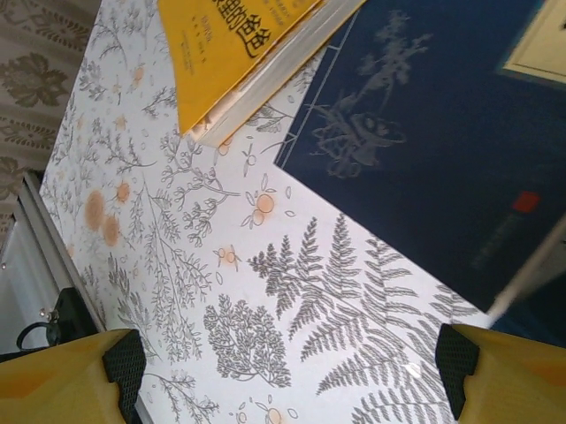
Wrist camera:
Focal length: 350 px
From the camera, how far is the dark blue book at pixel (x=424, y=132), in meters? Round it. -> 0.14
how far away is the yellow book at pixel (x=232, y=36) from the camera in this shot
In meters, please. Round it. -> 0.20
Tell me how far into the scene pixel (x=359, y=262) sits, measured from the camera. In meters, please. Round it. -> 0.17
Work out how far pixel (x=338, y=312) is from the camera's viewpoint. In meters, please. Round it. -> 0.17
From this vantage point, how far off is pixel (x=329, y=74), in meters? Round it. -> 0.17
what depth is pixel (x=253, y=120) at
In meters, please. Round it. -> 0.22
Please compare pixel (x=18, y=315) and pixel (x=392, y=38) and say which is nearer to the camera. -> pixel (x=392, y=38)
